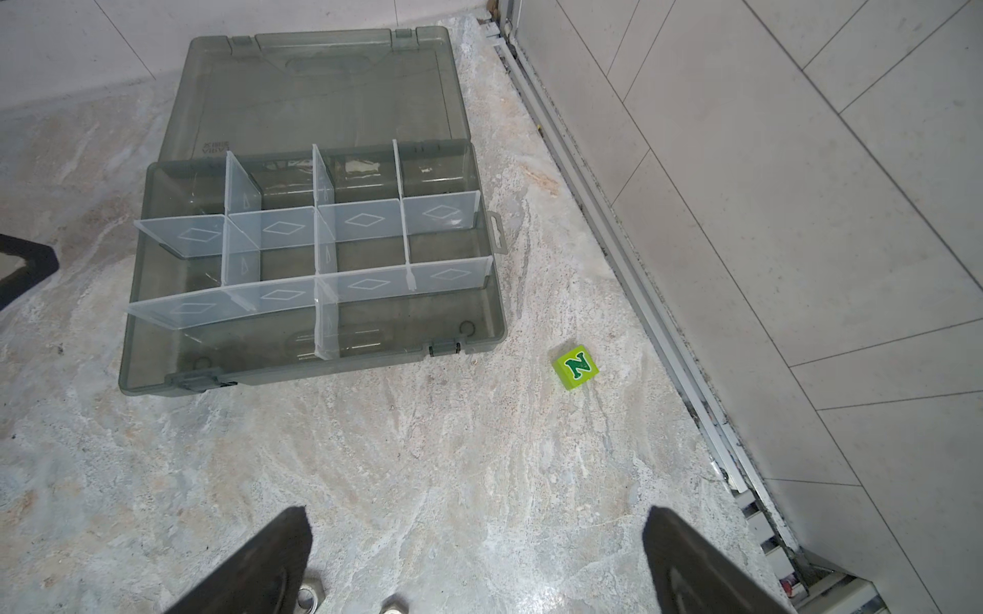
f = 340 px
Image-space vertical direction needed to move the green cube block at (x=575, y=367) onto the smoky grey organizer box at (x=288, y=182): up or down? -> up
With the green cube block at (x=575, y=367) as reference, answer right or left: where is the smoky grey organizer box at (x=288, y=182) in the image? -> left
